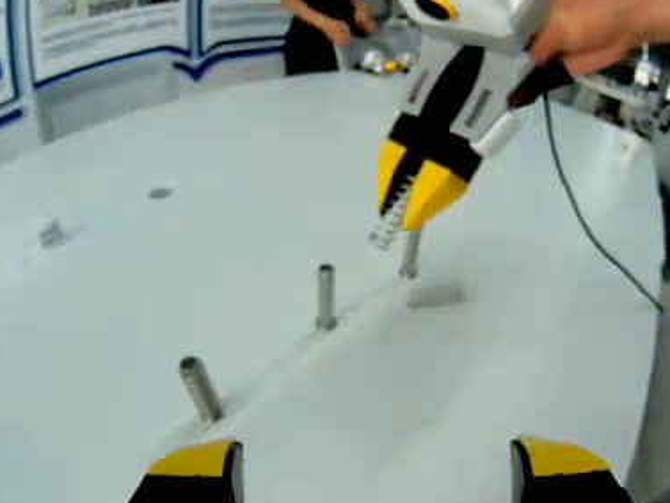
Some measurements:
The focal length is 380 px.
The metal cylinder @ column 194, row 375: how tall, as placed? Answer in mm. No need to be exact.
57
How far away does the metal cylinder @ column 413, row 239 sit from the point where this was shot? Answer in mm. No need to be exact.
336
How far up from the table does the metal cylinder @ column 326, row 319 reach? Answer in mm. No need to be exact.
56
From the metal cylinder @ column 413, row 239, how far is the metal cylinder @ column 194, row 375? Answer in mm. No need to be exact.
217
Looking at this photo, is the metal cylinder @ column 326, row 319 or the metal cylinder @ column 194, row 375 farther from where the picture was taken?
metal cylinder @ column 326, row 319
